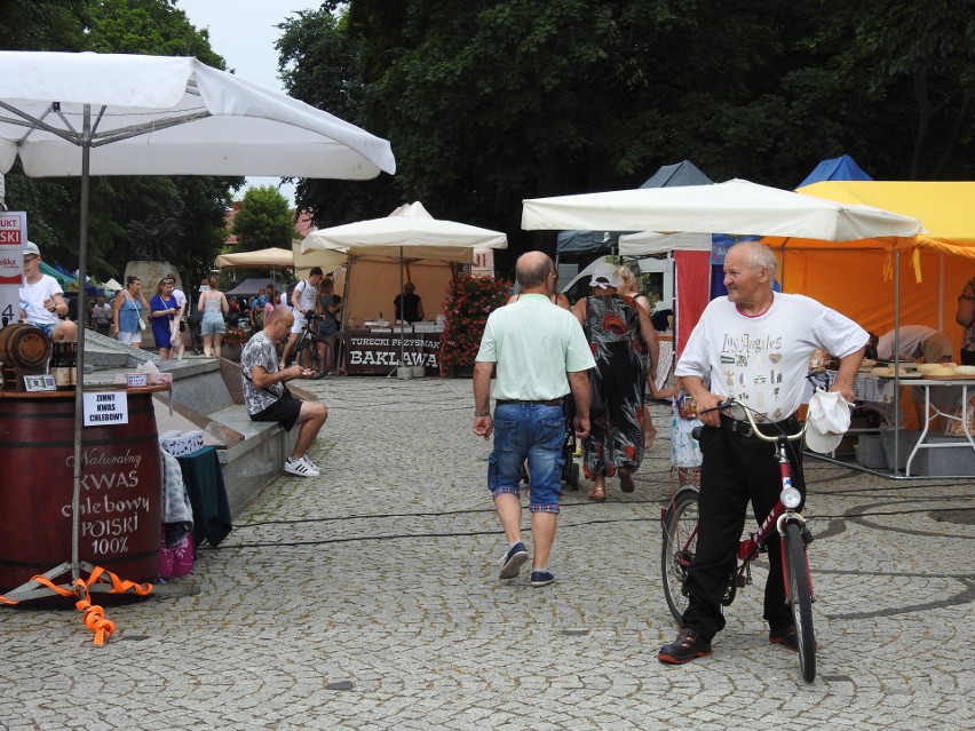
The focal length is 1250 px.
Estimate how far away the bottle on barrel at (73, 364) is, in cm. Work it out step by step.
Endpoints: (72, 341), (73, 387)
Actual size ≈ 22.5 cm
Size in the image = √((73 - 72)² + (387 - 341)²) = 46 px
Depth = focal length × actual size / size in the image = 1250 × 22.5 / 46 = 611.4 cm
